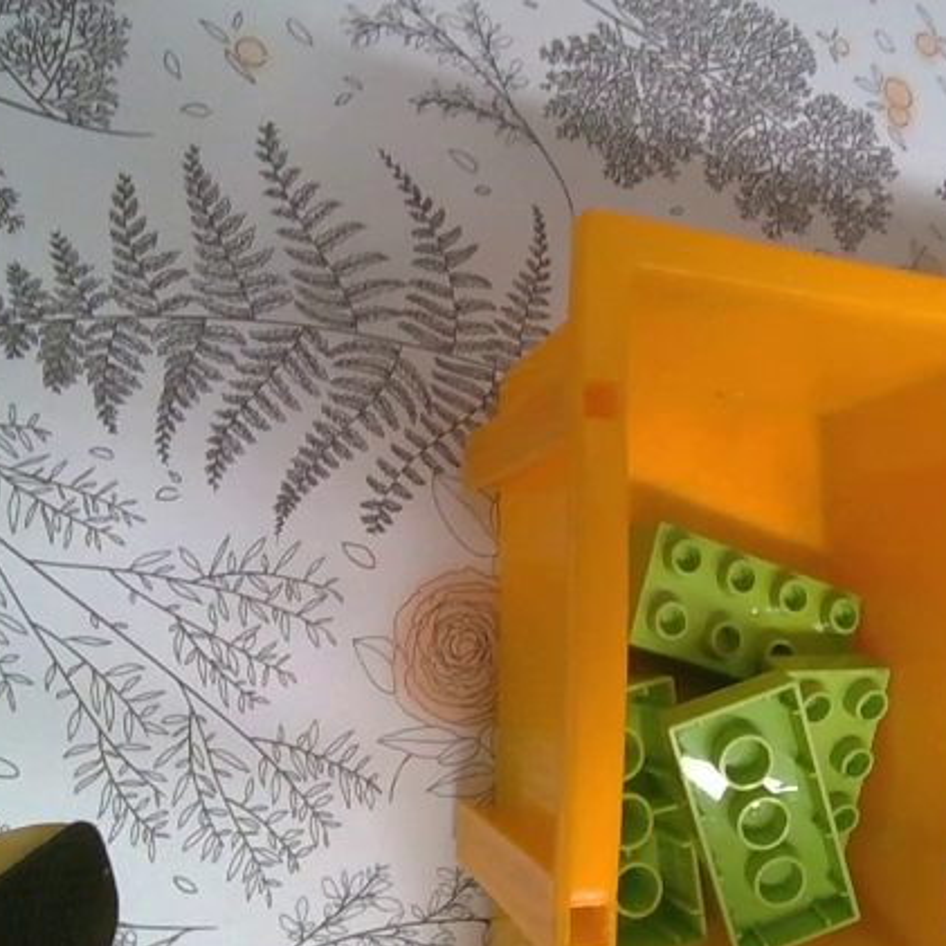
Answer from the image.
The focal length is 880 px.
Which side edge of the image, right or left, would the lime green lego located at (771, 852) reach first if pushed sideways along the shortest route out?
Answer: Right.
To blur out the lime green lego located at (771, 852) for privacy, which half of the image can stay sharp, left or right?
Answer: Left.
